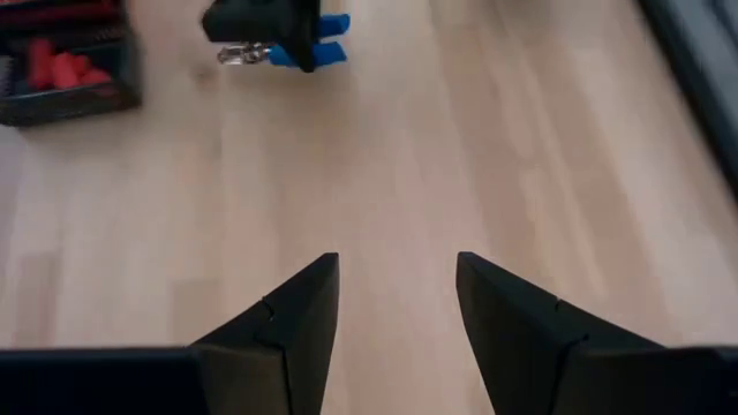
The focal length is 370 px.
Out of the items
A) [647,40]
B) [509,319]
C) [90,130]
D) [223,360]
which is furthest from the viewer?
[647,40]

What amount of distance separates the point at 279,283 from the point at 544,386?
0.28m

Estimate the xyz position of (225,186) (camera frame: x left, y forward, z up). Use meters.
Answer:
(0.133, 0.354, 0.019)

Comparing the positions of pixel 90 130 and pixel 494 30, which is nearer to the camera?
pixel 90 130

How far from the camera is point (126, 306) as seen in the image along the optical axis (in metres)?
0.32

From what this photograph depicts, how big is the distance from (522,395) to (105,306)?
355 millimetres

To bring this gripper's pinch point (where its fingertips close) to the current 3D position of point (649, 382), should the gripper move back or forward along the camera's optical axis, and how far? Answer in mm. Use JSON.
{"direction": "back", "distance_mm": 65}

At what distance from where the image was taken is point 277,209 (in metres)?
0.35

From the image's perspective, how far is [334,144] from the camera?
1.210 ft

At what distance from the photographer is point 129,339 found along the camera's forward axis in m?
0.31

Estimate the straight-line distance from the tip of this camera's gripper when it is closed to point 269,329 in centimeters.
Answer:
5.4

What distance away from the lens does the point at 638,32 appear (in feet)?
1.36

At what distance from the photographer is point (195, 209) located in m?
0.35

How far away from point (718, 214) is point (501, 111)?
0.22m

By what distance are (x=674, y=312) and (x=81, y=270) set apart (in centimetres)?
51.5

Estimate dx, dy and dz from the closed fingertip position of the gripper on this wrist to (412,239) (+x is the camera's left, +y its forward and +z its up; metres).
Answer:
(-0.030, 0.229, -0.011)

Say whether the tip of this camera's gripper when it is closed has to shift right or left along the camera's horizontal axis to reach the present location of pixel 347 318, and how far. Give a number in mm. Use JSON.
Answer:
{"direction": "left", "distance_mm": 26}

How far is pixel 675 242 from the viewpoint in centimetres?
33.9

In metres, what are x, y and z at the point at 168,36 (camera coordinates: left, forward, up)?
(0.218, 0.412, 0.188)

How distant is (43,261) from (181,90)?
0.20m

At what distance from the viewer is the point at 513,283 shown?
0.08 meters

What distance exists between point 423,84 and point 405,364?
27.3cm

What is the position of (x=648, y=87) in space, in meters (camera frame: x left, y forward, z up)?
(-0.298, 0.394, 0.126)

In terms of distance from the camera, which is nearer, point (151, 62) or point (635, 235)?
point (635, 235)

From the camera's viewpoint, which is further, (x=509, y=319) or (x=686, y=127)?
(x=686, y=127)

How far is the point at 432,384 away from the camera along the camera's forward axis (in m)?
0.30

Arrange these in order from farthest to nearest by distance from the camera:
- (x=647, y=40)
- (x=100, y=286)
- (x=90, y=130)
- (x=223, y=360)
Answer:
(x=647, y=40), (x=90, y=130), (x=100, y=286), (x=223, y=360)
